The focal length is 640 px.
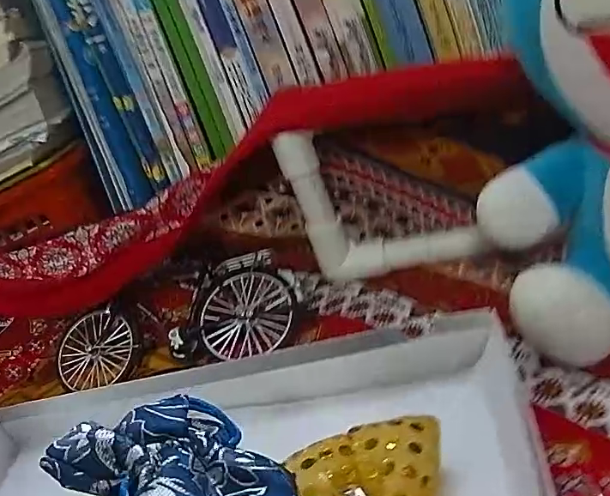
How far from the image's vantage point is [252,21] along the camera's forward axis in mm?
416

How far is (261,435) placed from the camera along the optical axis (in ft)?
1.023

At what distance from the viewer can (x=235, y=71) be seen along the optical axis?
0.433 metres

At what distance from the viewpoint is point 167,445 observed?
5.16 inches

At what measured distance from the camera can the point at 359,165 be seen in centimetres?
43.6

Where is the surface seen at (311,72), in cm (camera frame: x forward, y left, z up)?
(42.9, -0.6, 12.1)

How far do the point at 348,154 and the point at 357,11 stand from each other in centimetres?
10.0

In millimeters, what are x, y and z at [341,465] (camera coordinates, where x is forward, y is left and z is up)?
(234, -15, -82)

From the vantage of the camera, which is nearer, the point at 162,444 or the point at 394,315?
the point at 162,444

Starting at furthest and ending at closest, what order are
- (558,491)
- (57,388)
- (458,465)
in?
1. (57,388)
2. (458,465)
3. (558,491)

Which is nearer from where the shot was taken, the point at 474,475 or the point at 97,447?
the point at 97,447

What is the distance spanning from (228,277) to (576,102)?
0.818 feet

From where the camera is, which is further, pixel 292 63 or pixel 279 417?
pixel 292 63

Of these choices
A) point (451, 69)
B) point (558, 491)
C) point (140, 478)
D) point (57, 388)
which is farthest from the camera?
point (57, 388)

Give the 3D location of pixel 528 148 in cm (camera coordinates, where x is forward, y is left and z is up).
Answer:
(40.4, -14.8, 6.9)

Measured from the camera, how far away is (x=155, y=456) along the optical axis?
5.01 inches

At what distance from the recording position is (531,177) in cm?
30.3

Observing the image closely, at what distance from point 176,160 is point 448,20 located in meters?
0.215

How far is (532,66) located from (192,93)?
0.248 metres

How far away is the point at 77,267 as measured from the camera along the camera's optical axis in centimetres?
42.5

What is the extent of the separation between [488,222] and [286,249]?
187mm

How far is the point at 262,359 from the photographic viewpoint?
1.058 ft

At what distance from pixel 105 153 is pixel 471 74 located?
25.4 cm
